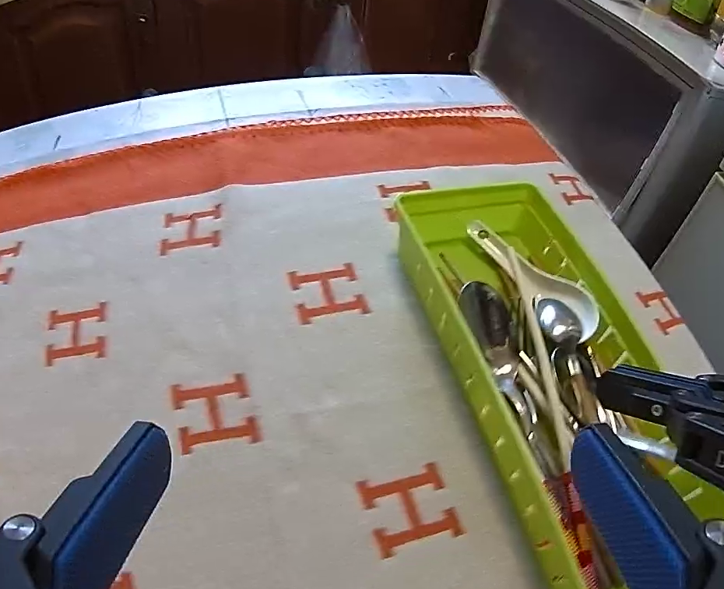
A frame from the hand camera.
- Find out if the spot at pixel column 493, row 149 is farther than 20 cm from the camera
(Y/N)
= Y
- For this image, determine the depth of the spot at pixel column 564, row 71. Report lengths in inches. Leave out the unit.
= 30
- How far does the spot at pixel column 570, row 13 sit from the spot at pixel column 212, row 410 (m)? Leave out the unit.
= 0.87
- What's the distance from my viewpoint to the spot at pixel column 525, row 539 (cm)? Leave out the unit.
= 23
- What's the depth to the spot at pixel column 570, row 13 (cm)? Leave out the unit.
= 71
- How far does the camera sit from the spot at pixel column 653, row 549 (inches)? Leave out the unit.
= 3
